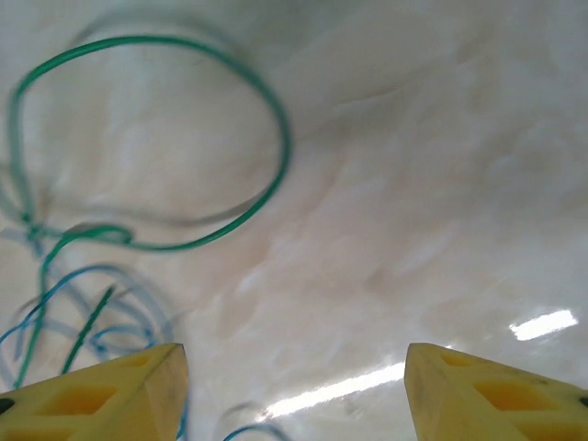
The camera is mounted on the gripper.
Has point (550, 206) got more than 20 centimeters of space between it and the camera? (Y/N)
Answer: N
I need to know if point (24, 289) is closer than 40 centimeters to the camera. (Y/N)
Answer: Y
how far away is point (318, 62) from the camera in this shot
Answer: 13.1 centimeters
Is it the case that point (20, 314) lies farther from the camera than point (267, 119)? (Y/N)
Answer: Y
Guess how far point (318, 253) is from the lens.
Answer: 14.4 centimeters
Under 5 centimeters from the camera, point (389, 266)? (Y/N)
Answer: N
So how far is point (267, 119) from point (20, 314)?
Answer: 18.0 centimeters
